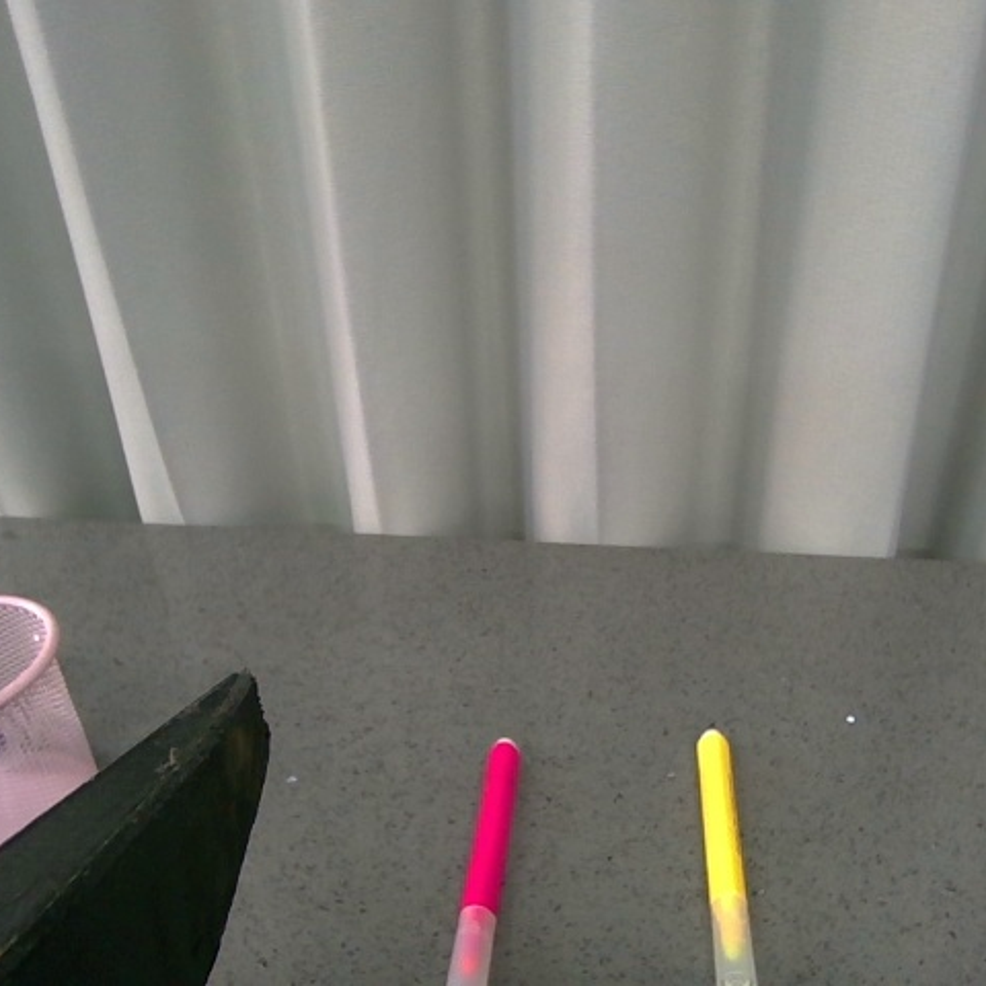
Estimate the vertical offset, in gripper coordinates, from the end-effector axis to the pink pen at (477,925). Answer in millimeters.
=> Move the gripper 271 millimeters down.
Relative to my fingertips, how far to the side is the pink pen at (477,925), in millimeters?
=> About 35 millimeters to the left, I think.
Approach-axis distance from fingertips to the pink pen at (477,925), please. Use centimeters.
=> About 12.9 centimeters along the axis.
